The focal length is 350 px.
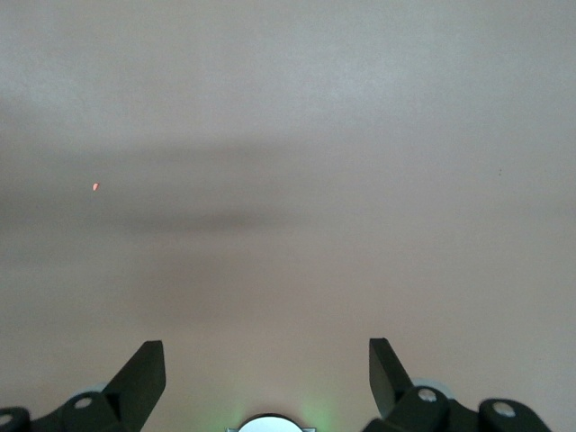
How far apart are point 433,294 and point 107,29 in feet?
2.191

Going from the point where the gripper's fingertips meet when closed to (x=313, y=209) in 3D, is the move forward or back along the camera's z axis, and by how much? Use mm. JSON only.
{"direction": "forward", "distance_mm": 407}

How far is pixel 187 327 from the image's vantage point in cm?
63.9

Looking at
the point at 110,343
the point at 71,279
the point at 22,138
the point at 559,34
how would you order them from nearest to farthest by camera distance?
the point at 559,34
the point at 22,138
the point at 71,279
the point at 110,343

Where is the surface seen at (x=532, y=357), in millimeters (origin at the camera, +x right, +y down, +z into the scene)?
(459, 266, 654)

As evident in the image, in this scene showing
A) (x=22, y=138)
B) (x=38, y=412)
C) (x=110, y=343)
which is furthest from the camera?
(x=38, y=412)

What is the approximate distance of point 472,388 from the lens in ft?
2.221

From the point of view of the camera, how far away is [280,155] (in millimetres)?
545

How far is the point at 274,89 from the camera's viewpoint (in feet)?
1.692

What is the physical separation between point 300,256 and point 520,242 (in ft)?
1.228

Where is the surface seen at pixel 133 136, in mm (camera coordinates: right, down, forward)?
(-243, -126, 538)

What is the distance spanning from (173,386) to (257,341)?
201 millimetres

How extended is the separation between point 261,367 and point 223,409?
130mm

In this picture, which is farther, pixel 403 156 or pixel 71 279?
pixel 71 279

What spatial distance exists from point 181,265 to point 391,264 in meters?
0.364

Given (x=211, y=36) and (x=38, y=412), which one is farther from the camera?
(x=38, y=412)

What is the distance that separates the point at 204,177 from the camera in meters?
0.557

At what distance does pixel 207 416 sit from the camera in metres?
0.703

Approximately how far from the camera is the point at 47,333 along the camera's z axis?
64.5cm

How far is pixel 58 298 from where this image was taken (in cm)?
62.3

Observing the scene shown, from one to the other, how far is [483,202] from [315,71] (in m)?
0.342

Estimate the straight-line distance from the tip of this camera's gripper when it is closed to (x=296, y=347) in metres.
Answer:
0.522

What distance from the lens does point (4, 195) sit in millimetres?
568

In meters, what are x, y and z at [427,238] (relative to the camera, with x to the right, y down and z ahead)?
(0.232, 0.036, 0.585)

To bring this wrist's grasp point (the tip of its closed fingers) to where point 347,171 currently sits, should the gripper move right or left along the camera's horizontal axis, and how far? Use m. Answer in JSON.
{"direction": "right", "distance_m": 0.102}

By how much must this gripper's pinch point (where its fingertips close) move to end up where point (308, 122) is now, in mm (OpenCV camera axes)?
(38, -204, 366)

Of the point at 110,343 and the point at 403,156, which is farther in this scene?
the point at 110,343
